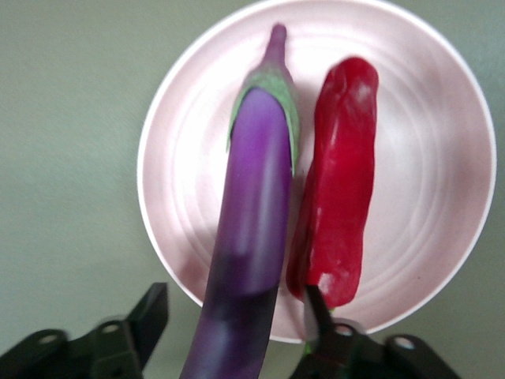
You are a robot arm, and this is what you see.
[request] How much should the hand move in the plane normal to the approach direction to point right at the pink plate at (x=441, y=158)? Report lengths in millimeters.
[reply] Right: 122 mm, then up: 81 mm.
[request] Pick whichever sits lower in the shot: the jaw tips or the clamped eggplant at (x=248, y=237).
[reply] The jaw tips.
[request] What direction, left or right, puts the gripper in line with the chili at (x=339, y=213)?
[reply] Right.
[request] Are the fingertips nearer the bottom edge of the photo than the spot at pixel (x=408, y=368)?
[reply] No.
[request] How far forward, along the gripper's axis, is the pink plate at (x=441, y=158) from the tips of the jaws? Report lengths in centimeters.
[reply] Approximately 2.5 cm.
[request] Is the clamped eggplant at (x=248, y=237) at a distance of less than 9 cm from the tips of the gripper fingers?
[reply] Yes.
